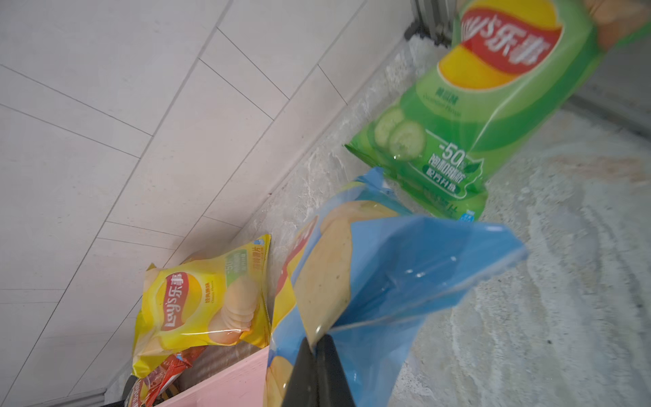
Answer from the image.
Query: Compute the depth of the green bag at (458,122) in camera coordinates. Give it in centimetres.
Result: approx. 18.9 centimetres
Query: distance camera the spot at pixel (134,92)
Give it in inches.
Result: approx. 9.9 inches
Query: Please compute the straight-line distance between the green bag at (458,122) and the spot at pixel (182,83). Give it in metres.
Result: approx. 0.293 metres
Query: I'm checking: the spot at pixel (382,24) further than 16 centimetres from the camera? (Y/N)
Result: Y
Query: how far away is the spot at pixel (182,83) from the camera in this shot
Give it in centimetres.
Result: approx. 26.6 centimetres
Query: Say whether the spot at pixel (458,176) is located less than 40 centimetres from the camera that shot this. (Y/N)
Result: Y
